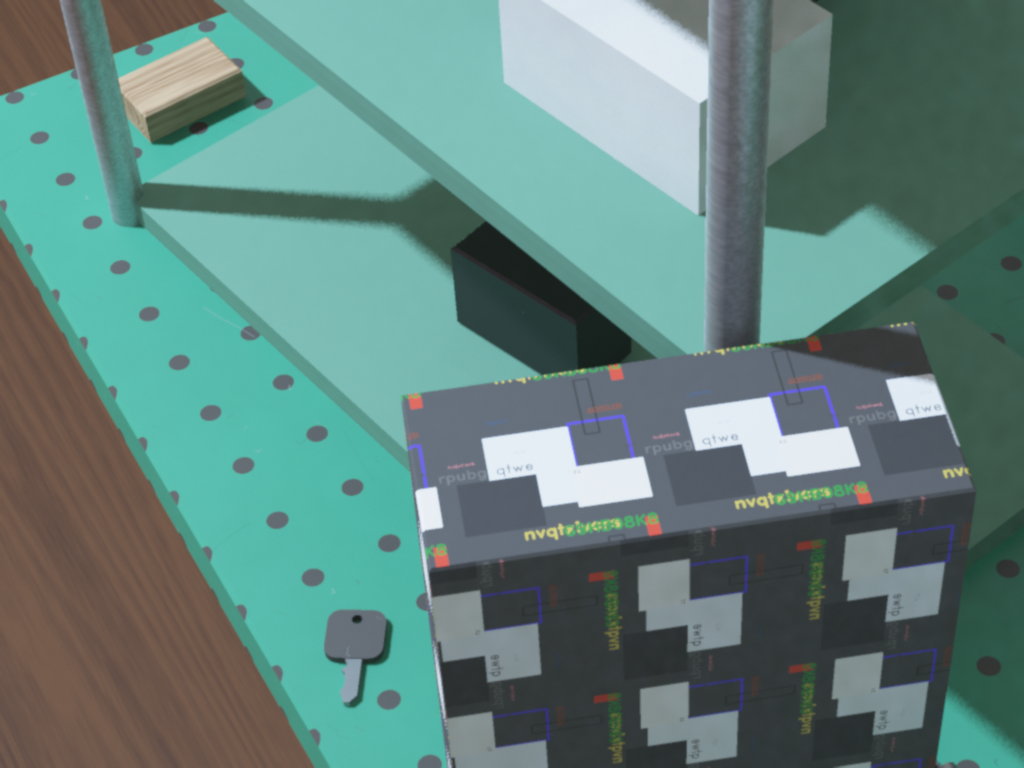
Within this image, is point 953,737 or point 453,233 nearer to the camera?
point 953,737

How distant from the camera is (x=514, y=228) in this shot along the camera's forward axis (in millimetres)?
744

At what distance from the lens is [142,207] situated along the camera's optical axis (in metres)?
1.01

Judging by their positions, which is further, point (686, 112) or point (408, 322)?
point (408, 322)

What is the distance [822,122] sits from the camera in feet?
2.48

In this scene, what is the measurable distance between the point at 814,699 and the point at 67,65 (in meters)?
1.96

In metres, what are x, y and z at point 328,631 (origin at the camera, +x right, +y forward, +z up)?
(-0.067, 0.870, -0.090)

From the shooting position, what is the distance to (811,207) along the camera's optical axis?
736 mm

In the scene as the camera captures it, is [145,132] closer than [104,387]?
No

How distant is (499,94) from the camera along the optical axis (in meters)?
0.78

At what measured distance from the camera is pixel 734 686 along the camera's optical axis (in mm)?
668

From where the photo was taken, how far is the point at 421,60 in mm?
792

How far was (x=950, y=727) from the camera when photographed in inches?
32.78

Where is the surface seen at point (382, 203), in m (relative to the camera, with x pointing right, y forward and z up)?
(-0.055, 1.008, 0.076)

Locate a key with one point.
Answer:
[354,645]

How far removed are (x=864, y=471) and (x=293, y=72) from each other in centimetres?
52.8

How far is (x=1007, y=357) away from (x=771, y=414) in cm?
31.8

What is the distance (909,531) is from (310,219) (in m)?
0.43
